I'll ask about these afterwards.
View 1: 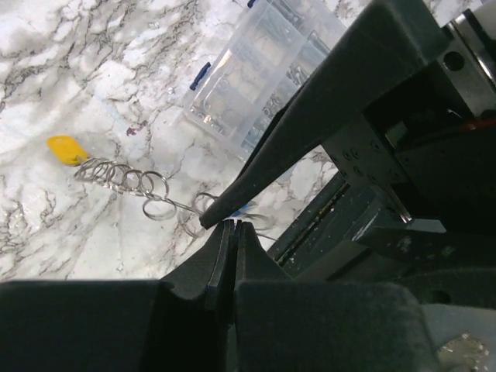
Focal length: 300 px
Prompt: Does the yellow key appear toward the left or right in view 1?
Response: left

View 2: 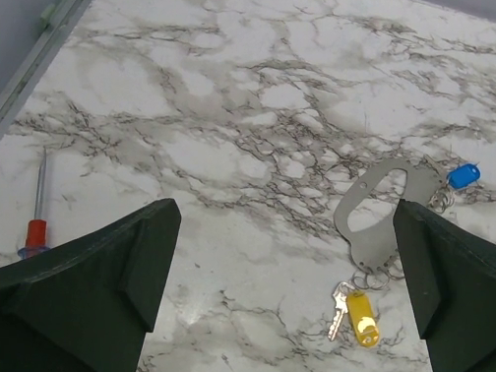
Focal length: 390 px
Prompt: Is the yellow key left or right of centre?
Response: right

